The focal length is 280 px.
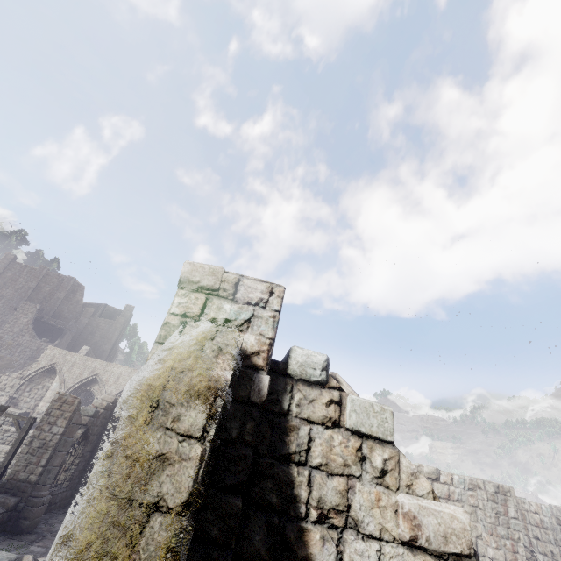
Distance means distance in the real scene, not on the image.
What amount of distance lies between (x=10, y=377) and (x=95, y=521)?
1405 inches

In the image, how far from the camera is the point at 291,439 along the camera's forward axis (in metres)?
2.96

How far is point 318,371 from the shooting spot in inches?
130

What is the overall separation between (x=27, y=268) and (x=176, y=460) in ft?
200

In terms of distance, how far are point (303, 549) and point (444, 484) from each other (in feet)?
38.8

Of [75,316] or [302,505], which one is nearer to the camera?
[302,505]

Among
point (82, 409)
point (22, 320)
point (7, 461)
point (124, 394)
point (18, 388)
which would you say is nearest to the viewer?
point (124, 394)

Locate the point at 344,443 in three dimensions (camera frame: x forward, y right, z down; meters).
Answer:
(3.01, 0.69, 1.75)

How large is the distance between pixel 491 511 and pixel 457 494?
112cm

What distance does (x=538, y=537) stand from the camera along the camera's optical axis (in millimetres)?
12367

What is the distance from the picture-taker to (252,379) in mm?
2949

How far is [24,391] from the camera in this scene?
2648 cm

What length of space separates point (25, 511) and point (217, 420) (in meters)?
17.4

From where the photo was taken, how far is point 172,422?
202 cm

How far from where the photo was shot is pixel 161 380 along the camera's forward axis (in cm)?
205

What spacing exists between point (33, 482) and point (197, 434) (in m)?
17.0

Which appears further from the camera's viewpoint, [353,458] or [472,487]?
[472,487]

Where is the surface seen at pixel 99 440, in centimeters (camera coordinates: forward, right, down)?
(1811, -1169, 1033)

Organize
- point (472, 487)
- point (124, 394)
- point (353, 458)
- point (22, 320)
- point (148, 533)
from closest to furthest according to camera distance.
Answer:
1. point (148, 533)
2. point (124, 394)
3. point (353, 458)
4. point (472, 487)
5. point (22, 320)

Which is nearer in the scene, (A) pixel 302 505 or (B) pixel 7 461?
(A) pixel 302 505

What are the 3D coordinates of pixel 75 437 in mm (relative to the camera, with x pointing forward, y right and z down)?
(15648, -11418, 8778)

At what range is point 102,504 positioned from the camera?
1.59 metres

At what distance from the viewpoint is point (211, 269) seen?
3.60m
